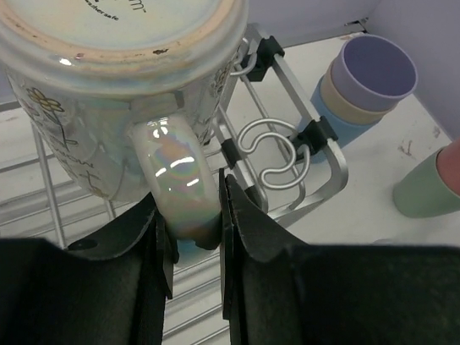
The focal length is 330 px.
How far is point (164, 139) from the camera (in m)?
0.101
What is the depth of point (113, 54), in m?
0.088
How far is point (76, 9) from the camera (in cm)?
9.4
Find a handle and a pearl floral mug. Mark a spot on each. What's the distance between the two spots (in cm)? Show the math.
Handle: pixel (177, 173), depth ≈ 10.0 cm
Pearl floral mug: pixel (113, 35), depth ≈ 9.2 cm
Difference across the image ≈ 4.3 cm
Depth difference = 10.0 - 9.2 = 0.8 cm
Distance = sqrt(difference across the image^2 + depth difference^2) = sqrt(4.3^2 + 0.8^2) = 4.4 cm
